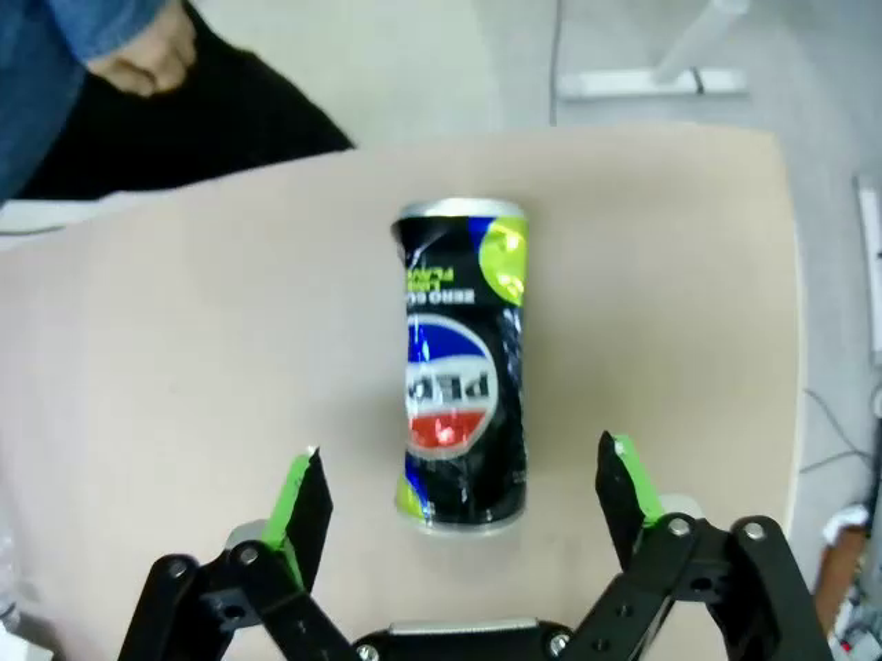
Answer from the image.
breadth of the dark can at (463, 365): 4 cm.
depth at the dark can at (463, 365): 16 cm.
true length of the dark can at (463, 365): 11 cm.
